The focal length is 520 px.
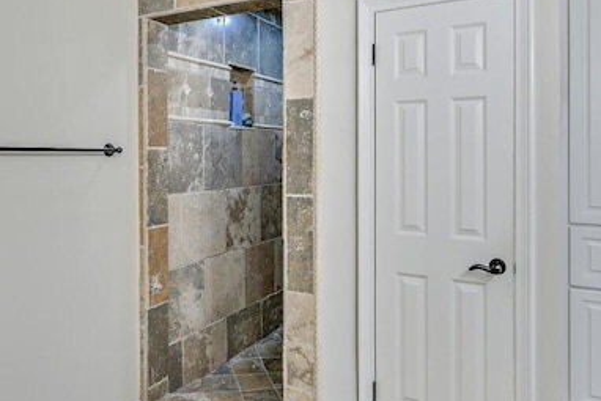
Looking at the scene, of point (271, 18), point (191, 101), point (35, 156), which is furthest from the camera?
point (271, 18)

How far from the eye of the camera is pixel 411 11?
219 cm

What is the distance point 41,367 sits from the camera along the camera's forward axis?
2.07 metres

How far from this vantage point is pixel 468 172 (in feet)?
7.05

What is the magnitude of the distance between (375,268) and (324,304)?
365 millimetres

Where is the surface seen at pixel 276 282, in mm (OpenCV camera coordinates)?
(-173, 566, 3710)

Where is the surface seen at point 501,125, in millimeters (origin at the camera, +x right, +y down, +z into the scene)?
(793, -302, 2072)

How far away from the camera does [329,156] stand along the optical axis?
212 centimetres

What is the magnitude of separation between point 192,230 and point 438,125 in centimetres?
141

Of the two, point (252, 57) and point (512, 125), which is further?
point (252, 57)

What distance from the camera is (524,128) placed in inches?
79.8

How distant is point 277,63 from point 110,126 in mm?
1556

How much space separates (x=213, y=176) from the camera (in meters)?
2.99

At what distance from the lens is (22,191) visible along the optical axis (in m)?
1.94

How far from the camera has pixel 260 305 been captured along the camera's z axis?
3.52 m

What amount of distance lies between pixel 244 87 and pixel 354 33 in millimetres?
1128

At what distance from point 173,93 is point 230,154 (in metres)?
0.59

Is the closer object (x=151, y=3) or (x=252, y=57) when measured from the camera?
(x=151, y=3)

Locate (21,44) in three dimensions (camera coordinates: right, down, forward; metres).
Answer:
(-1.04, -0.58, 1.89)

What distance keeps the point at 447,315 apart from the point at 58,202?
166 cm

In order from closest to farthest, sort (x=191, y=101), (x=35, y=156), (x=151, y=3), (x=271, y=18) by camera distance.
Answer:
1. (x=35, y=156)
2. (x=151, y=3)
3. (x=191, y=101)
4. (x=271, y=18)

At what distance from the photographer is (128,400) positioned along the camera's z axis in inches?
98.5

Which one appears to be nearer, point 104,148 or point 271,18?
point 104,148
